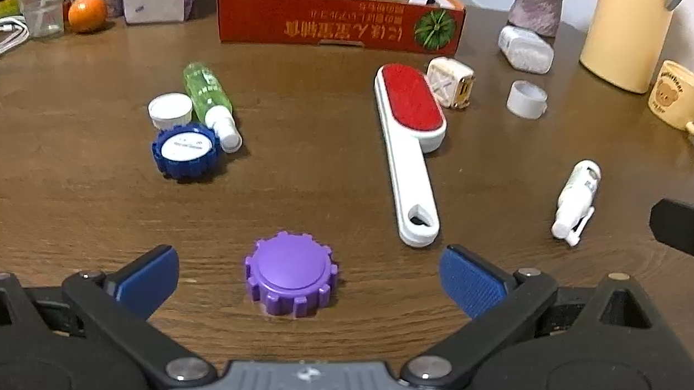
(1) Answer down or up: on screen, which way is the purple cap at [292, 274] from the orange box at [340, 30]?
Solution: Down.
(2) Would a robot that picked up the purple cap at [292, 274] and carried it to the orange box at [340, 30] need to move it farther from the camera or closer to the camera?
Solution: Farther.
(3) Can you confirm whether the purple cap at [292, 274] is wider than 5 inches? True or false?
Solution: False.
